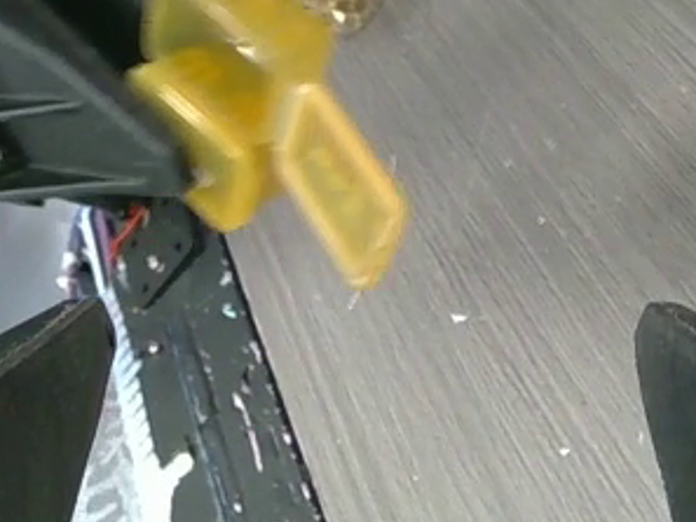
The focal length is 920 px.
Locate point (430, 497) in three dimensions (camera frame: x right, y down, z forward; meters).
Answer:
(0.035, 0.101, 0.398)

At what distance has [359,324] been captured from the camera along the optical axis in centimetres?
45.3

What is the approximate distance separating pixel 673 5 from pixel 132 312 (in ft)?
1.29

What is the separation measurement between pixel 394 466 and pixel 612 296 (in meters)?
0.13

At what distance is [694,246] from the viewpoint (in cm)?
33.0

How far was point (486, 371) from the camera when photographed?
0.39m

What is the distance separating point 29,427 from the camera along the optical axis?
0.396 ft

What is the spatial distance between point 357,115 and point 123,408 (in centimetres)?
24.5

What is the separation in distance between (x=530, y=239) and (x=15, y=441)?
296 millimetres

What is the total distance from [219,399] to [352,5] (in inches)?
9.03

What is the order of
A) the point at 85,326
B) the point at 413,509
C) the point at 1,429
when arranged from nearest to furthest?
the point at 1,429 < the point at 85,326 < the point at 413,509

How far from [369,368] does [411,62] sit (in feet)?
0.51

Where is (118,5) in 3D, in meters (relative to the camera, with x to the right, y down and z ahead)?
(-0.063, -0.070, 0.252)

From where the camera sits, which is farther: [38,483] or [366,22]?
[366,22]

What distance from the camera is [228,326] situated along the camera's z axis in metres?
0.53

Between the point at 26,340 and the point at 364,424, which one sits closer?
the point at 26,340

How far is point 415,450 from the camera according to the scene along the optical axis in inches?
16.11

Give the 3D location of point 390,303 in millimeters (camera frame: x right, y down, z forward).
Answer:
(20, 20, 440)

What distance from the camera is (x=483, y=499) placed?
0.38 m

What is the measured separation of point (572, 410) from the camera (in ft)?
1.16

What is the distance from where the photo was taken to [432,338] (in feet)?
1.36

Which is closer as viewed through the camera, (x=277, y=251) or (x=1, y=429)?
(x=1, y=429)

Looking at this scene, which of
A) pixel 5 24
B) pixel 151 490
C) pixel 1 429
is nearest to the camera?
pixel 1 429
